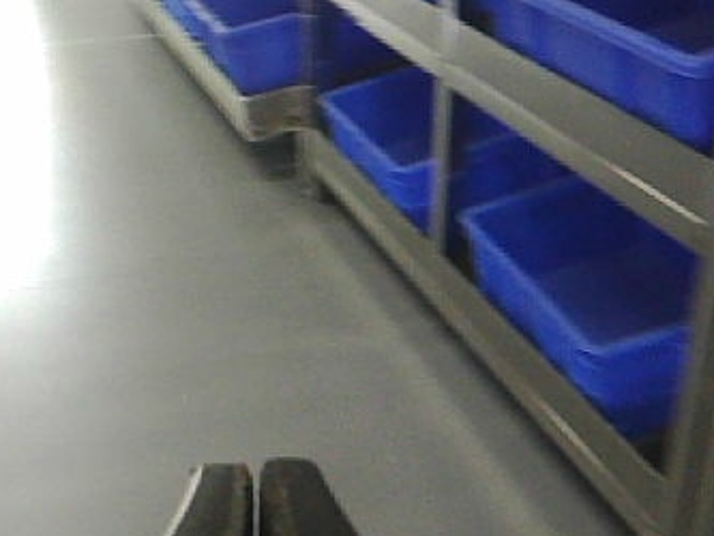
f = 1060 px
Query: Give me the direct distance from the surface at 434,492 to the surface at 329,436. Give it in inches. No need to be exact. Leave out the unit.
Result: 8
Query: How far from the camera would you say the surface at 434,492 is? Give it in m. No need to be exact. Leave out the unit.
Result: 1.57
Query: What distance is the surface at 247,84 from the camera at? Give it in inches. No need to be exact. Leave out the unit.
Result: 95
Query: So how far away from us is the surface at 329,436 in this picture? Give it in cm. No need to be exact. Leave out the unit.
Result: 167
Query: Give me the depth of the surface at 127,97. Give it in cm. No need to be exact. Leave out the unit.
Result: 306
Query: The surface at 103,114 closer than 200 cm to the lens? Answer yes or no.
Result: No
